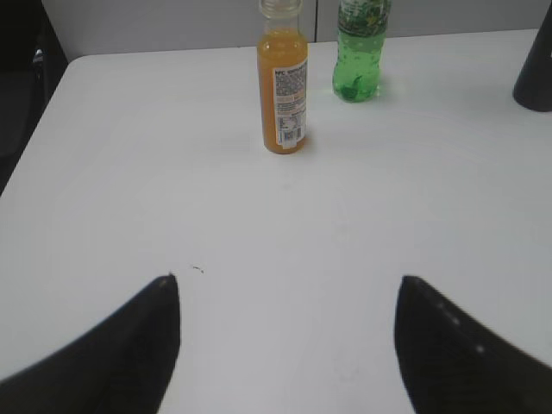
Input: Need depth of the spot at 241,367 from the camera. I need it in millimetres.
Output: The depth is 338 millimeters.
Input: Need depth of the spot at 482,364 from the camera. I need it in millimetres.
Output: The depth is 76 millimeters.
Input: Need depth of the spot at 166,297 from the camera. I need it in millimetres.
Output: The depth is 107 millimeters.
